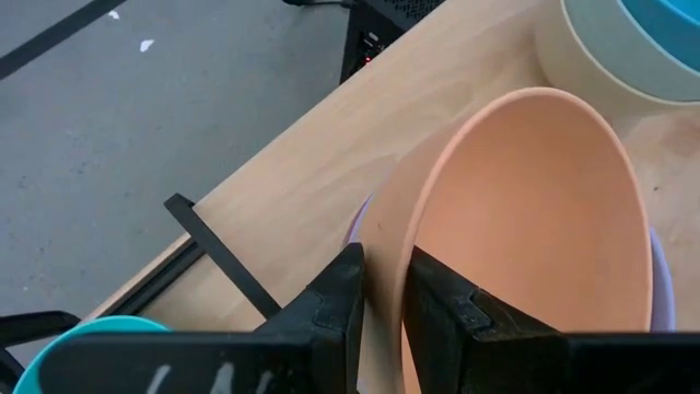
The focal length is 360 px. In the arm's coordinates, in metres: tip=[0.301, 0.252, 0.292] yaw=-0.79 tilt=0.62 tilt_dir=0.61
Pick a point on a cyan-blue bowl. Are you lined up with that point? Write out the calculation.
Cyan-blue bowl: at (667, 18)
Where the gripper would land if lowered straight down: (385, 262)
Offset right in the picture ~ 0.162 m
Offset up in the picture ~ 0.132 m
Picture right, in the arm's axes = (cos(yaw), sin(yaw)) = (cos(-0.79), sin(-0.79)) = (0.704, -0.710)
Picture up, in the arm's axes = (-sin(yaw), cos(yaw)) = (0.710, 0.704)
Move = offset right * picture right + offset up * picture up = 0.162 * (0.704, -0.710) + 0.132 * (0.710, 0.704) = (0.208, -0.022) m
Target = tip + move = (0.301, 0.252) + (0.208, -0.022) = (0.509, 0.230) m
Distance to move = sqrt(0.208**2 + (-0.022)**2) = 0.209 m
Lined up (within 0.02 m)? 0.209 >= 0.02, so no
